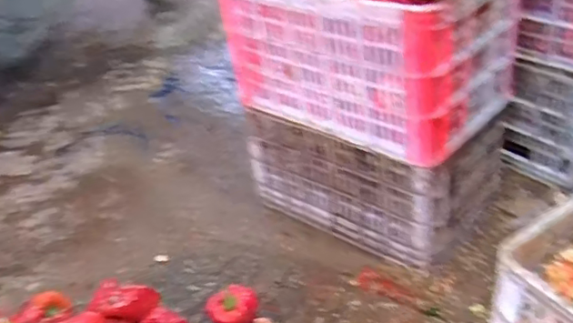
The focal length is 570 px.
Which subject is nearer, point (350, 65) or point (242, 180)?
point (350, 65)

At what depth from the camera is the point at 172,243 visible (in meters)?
1.343

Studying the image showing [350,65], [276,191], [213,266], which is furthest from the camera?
[276,191]

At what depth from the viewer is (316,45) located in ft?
3.367

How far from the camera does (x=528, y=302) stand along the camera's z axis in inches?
29.60

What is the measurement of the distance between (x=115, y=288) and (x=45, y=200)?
21.51 inches

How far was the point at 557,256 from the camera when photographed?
2.771 ft

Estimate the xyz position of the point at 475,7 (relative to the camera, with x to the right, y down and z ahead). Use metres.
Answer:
(0.308, -0.250, 0.915)

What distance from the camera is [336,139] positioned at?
1147mm

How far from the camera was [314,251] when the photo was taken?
48.80 inches

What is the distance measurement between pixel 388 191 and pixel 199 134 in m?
0.747

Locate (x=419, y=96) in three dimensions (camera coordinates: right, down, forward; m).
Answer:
(0.221, -0.106, 0.930)

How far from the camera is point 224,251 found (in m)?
1.235

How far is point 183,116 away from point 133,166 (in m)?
0.303

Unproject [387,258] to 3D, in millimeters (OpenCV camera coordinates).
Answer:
(219, 211, 1213)

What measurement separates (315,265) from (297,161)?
243mm

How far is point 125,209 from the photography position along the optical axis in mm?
1471

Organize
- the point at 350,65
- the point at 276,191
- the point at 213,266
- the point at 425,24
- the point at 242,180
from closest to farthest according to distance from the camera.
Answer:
the point at 425,24 < the point at 350,65 < the point at 213,266 < the point at 276,191 < the point at 242,180

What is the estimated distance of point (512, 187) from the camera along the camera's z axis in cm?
137.7

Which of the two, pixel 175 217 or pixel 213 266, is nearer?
pixel 213 266

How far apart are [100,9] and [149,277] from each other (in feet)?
5.297

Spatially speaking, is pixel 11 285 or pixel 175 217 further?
pixel 175 217

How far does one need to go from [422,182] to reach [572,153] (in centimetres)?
46.8
